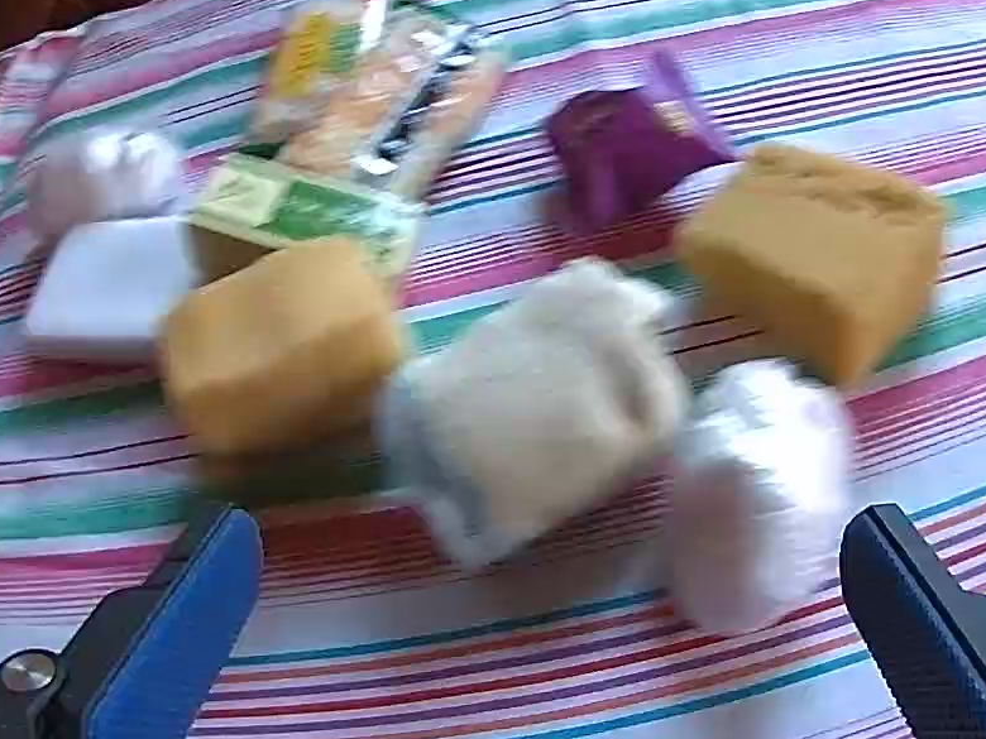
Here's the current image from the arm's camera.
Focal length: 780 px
If I drag the purple pouch straight away from the green packet at (253,206), which way does it move in the image, left or right? -> right
Measuring horizontal pixel position from the image's left edge, is the purple pouch nearer to that edge than the green packet at (253,206)? -> no
